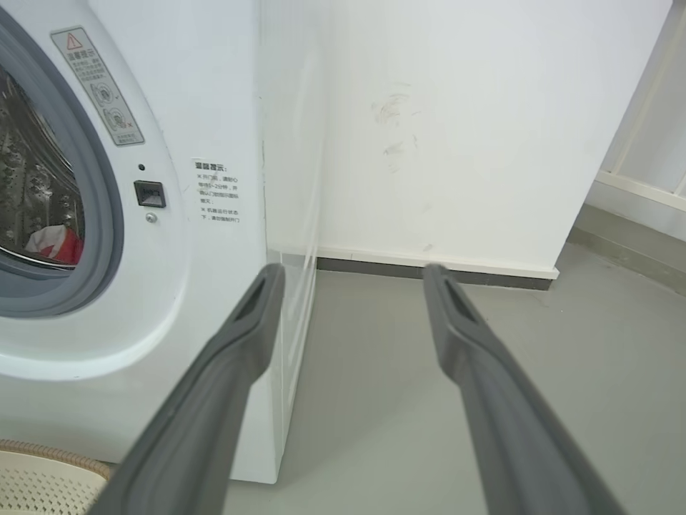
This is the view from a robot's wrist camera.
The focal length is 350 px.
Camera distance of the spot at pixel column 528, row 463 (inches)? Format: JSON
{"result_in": 2.3}
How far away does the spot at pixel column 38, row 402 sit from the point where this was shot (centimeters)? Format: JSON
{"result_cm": 45.1}
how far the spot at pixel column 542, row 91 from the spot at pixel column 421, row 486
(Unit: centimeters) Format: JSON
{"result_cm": 83.6}
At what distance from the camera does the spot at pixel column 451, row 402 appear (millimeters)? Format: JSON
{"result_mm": 712}
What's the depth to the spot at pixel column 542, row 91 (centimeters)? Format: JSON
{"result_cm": 77.1}
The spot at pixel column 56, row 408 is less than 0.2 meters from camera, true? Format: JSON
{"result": false}
